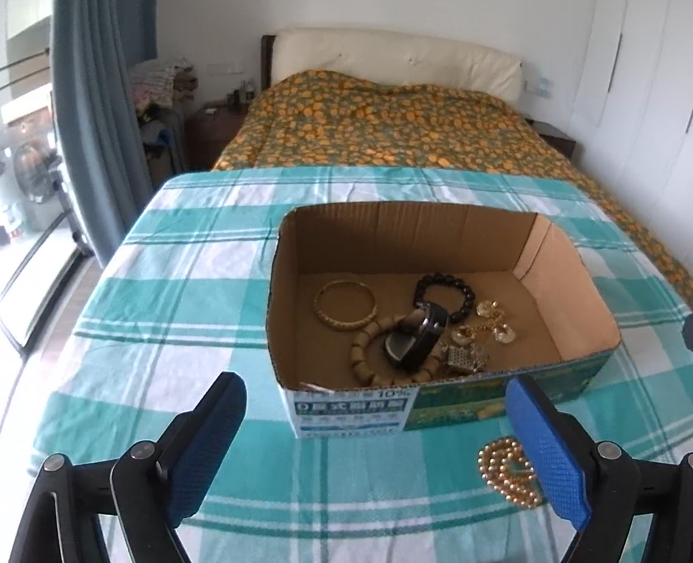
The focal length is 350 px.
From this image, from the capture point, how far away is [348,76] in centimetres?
185.3

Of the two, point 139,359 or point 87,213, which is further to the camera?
point 87,213

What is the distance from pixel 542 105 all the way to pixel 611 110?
1.888 ft

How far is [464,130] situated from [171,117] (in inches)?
69.03

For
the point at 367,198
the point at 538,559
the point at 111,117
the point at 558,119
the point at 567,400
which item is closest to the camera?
the point at 538,559

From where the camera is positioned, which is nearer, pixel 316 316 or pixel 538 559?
pixel 538 559

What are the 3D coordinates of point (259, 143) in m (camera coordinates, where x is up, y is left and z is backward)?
(0.633, 0.410, -1.512)

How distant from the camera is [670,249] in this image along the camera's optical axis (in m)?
1.414

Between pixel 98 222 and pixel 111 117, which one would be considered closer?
pixel 111 117

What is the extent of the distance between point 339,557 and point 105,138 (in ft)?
5.723

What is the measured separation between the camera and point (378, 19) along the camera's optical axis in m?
1.807

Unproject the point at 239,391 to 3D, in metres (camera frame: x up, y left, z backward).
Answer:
(-0.036, 0.036, -0.110)

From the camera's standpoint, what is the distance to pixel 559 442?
0.230 ft

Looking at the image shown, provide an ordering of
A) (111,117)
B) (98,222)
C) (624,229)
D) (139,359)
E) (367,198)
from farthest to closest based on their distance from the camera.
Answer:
(98,222), (111,117), (624,229), (367,198), (139,359)

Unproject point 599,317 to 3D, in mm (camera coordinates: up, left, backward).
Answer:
(-34, -239, -270)

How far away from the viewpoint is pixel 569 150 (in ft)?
6.839

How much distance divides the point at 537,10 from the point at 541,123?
3.033 feet

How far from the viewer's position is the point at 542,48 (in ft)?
6.146

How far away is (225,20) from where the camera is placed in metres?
1.739

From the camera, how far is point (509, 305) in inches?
14.70

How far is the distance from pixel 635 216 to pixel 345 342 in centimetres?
236.7

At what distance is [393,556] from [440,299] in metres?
0.269

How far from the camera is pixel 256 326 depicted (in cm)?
35.1
